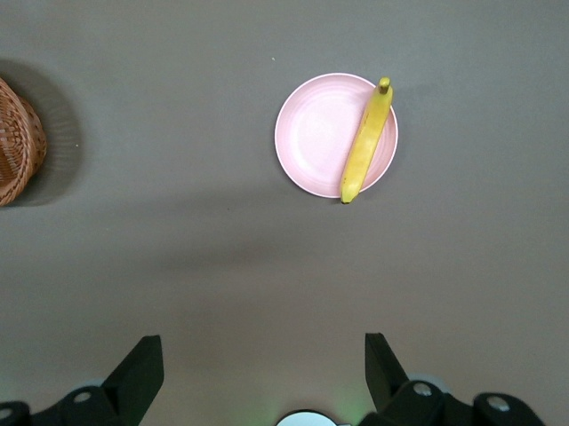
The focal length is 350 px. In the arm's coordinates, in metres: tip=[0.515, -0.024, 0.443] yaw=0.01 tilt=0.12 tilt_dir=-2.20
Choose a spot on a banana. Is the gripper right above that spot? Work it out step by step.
Banana: pixel (378, 106)
Going straight down, the gripper lands at: (297, 193)
Offset right in the image ~ 0.122 m
Offset up in the image ~ 0.139 m
Image right, in the arm's axes = (cos(yaw), sin(yaw)) = (cos(0.01), sin(0.01)) = (1.000, 0.010)
Image up, in the arm's axes = (-sin(yaw), cos(yaw)) = (-0.010, 1.000)
Move = offset right * image right + offset up * image up = 0.122 * (1.000, 0.010) + 0.139 * (-0.010, 1.000) = (0.121, 0.140) m
New position = tip + move = (0.515, -0.024) + (0.121, 0.140) = (0.636, 0.116) m
Distance to move = sqrt(0.121**2 + 0.140**2) = 0.185 m
Lined up (within 0.02 m)? 0.185 >= 0.02, so no
